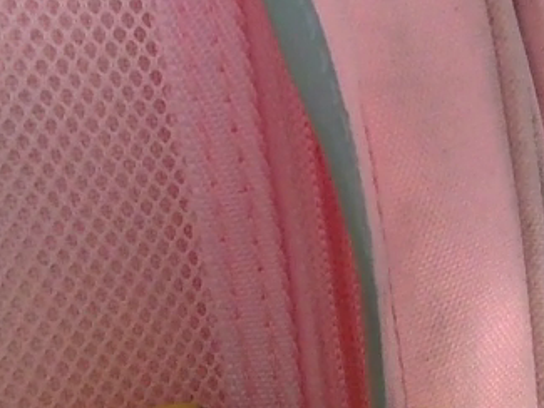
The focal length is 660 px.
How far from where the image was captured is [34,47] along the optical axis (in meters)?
0.088

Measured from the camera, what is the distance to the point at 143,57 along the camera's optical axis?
9.4 cm

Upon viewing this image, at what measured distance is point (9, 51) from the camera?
87 mm

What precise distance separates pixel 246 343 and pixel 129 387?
0.018 m

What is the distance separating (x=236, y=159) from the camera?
9.5 centimetres

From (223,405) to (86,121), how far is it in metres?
0.046

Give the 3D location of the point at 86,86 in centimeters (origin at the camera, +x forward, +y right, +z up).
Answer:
(9.1, -2.5, 1.6)

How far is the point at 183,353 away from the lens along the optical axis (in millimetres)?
97

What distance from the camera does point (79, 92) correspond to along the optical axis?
3.56 inches

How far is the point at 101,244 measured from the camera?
9.2 centimetres

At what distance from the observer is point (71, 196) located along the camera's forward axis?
0.090 m

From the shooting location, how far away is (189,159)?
0.095 metres

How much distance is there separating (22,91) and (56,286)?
0.026m

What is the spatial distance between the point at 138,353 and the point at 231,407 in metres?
0.016

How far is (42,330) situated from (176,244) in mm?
21

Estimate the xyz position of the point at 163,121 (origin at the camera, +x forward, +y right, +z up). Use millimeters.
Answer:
(94, -15, 12)

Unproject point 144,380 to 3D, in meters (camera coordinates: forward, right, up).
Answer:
(0.095, -0.018, -0.025)

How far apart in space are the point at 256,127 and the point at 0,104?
0.034m
